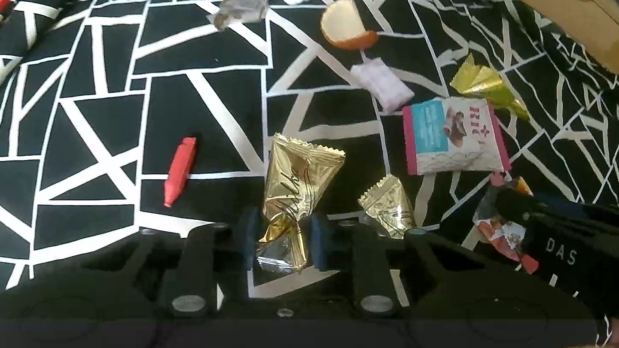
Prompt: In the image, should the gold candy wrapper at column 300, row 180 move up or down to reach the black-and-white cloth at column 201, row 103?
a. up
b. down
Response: a

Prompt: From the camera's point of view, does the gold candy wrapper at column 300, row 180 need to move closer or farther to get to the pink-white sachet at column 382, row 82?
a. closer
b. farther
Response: b

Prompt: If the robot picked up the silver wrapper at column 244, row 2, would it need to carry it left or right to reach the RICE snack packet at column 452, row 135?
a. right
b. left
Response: a

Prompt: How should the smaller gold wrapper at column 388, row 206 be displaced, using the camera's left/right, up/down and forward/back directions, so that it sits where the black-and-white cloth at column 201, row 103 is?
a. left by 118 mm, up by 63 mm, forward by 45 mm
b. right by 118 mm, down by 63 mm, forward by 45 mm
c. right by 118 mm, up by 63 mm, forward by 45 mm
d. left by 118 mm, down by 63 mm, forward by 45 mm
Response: a

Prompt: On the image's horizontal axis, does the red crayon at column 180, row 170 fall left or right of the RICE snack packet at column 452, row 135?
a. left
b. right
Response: a

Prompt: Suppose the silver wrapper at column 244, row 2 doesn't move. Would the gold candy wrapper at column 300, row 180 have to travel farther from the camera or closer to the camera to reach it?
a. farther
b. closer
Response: a

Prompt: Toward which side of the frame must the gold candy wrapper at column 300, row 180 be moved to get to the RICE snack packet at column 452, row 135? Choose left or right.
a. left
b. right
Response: b

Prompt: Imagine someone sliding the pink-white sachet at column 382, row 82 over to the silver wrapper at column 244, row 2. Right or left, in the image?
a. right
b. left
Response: b

